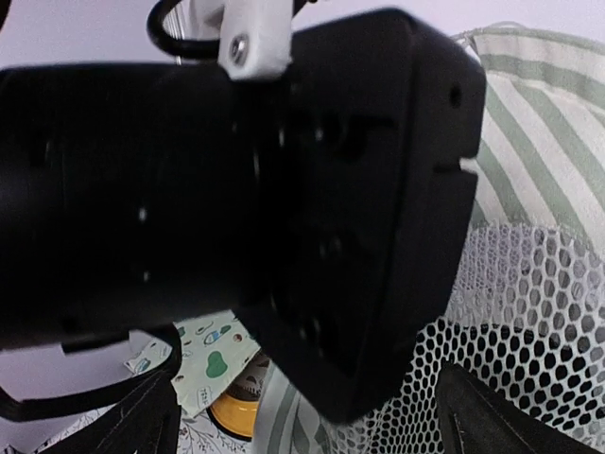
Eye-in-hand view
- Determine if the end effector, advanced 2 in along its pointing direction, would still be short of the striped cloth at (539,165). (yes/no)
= No.
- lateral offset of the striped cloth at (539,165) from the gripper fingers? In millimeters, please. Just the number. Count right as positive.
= +85
